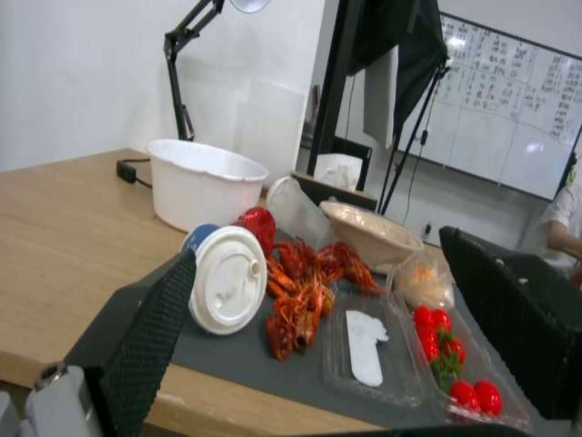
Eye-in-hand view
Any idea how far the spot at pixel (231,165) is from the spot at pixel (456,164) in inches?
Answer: 98.8
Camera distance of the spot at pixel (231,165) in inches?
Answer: 25.3
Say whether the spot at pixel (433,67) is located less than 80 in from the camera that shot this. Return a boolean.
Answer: true
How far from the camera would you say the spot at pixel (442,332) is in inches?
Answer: 14.9
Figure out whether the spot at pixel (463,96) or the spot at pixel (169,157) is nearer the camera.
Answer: spot at pixel (169,157)
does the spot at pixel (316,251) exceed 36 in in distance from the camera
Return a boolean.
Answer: false
